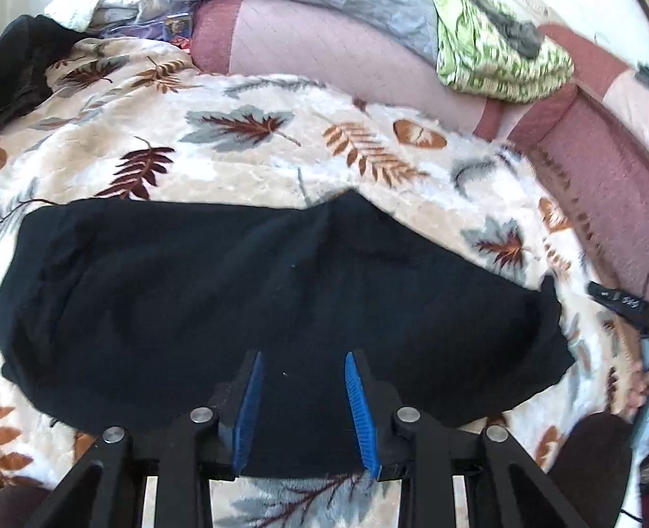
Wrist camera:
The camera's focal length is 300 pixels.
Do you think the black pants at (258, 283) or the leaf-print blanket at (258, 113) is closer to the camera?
Pretty sure it's the black pants.
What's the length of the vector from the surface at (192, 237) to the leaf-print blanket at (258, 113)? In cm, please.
Roughly 26.2cm in a straight line.
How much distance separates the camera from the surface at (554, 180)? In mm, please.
It's 622mm away.
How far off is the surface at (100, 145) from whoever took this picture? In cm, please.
Somewhere near 24.2cm.
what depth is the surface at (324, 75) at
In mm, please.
Somewhere near 540mm.
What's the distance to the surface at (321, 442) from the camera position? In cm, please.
15.8cm from the camera.
